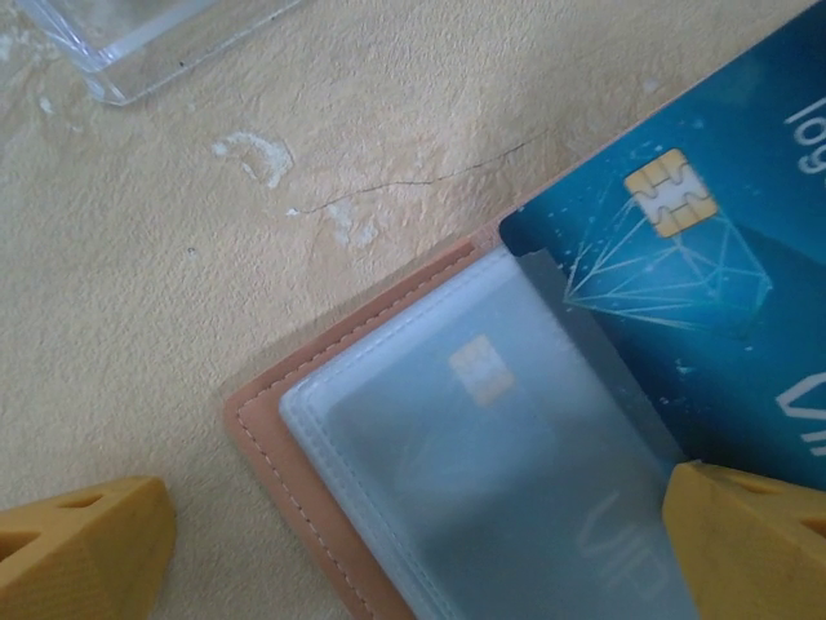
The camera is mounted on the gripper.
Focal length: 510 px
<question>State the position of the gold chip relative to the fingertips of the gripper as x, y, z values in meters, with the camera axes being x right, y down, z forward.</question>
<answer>(0.041, -0.052, -0.015)</answer>
